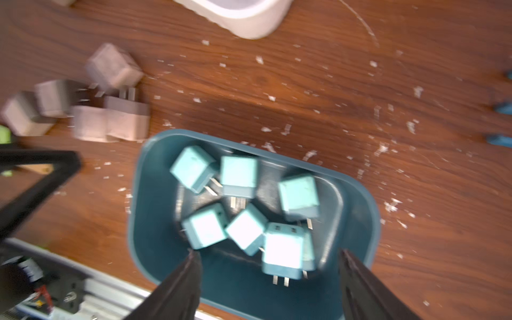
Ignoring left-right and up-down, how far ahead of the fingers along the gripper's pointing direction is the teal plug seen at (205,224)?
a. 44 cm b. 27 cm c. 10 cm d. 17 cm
c
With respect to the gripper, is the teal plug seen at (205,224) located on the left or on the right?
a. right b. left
b
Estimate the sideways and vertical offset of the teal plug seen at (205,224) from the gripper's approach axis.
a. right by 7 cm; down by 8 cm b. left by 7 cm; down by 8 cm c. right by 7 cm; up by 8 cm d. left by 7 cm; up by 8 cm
b
